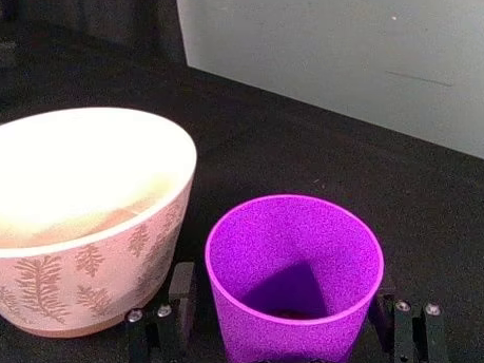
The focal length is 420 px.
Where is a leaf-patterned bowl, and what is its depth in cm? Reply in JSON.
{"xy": [64, 280], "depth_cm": 16.8}
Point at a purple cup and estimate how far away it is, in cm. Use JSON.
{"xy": [296, 264], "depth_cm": 16.7}
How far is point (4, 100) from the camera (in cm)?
46.7
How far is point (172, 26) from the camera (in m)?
0.85
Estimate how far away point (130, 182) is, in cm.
27.5
